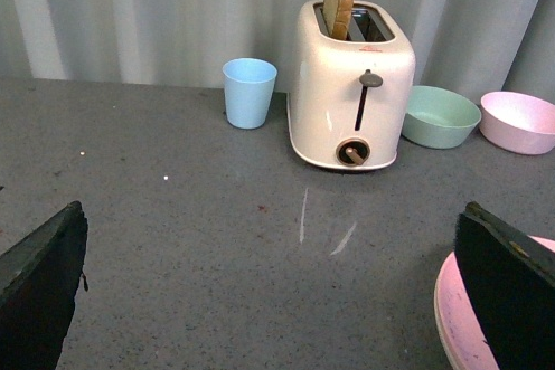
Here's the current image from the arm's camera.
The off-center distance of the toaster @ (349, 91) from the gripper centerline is 13cm to the right.
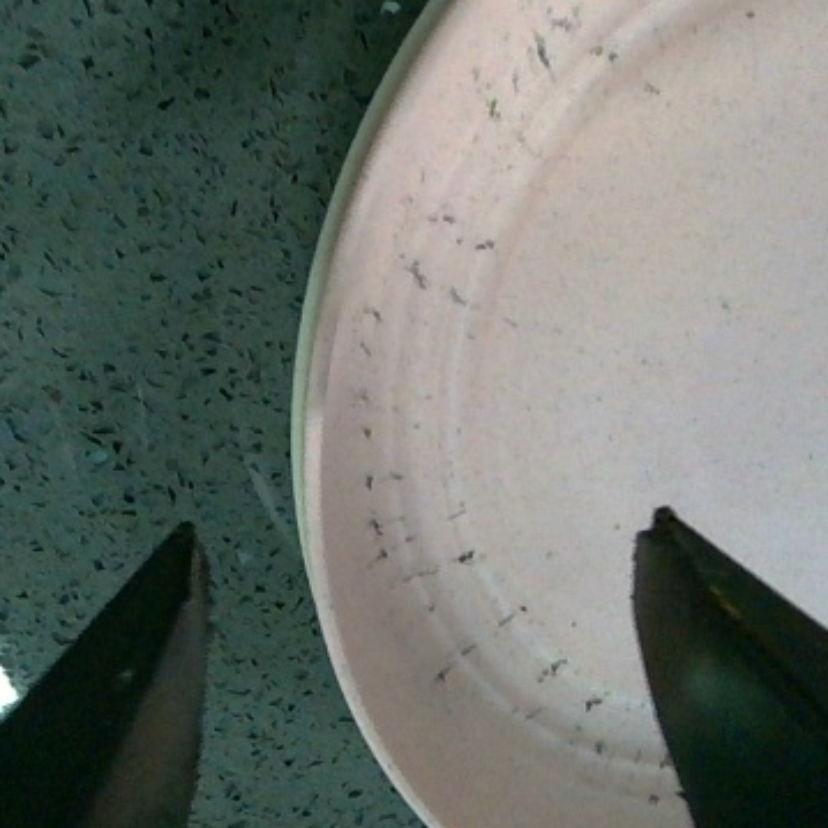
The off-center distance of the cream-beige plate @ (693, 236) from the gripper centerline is 6cm to the right.
